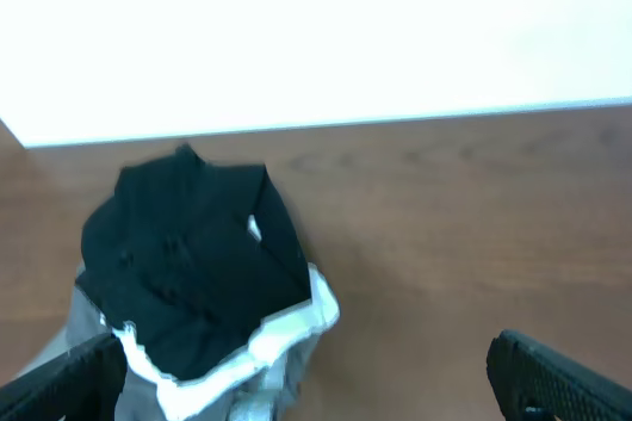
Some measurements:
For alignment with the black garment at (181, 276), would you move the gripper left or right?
left
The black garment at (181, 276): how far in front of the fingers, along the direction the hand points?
20.7 centimeters
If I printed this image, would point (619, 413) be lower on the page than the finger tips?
yes
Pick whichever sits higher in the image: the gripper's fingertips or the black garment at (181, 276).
the black garment at (181, 276)
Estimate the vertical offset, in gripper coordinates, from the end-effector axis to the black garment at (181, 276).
down by 12.3 centimeters
